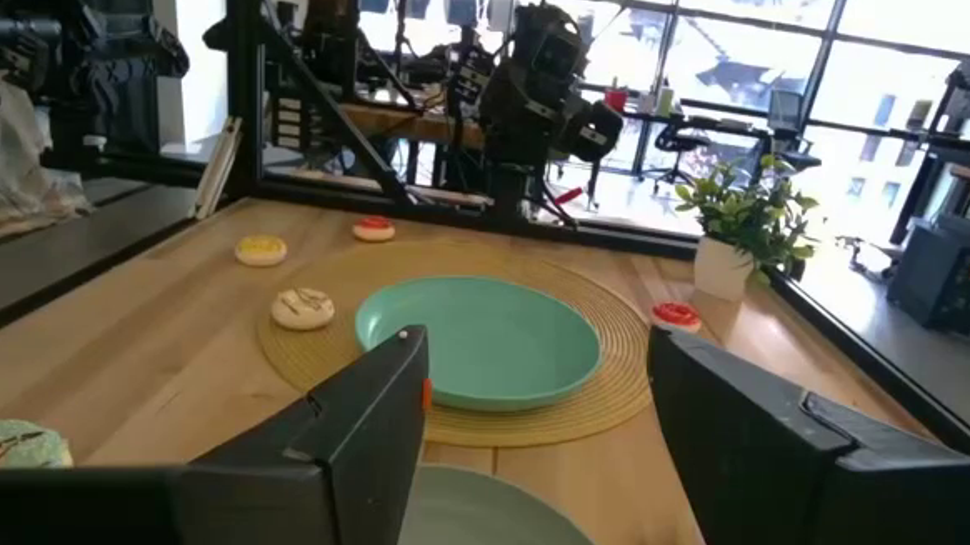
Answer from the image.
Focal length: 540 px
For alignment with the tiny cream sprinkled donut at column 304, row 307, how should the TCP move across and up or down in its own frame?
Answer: Left: 0.176 metres, down: 0.138 metres
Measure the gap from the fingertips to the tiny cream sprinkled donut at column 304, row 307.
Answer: 0.390 metres
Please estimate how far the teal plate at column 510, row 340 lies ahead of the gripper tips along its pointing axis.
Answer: 0.323 metres
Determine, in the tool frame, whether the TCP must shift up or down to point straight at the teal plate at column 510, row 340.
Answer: Down
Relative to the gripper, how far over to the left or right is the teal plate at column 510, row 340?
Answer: Left: 0.001 metres
